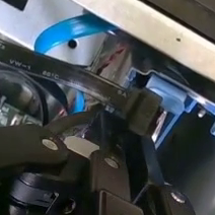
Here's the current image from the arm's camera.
the camera and pixel (121,93) less than 90 millimeters apart? Yes or no?

no

Give the depth of pixel (214,81) relative to the camera. (Unit: millimetres) A rough figure will do. Leave out the unit.

141

Relative to pixel (42,159), how far back does pixel (72,61) sit? (Unit: millimetres) A rough figure will do. Leave out the unit.

111

Find the depth of pixel (82,199). (Unit: millimetres) A rough figure will do. Leave out the unit.

105

Distance of pixel (62,141) from the lens? (Unit: millimetres) A rough figure will do. Leave out the unit.

119

Please report the distance between the lens and pixel (88,28). (Unit: millimetres) A rough figure will do. Leave out the unit.

146

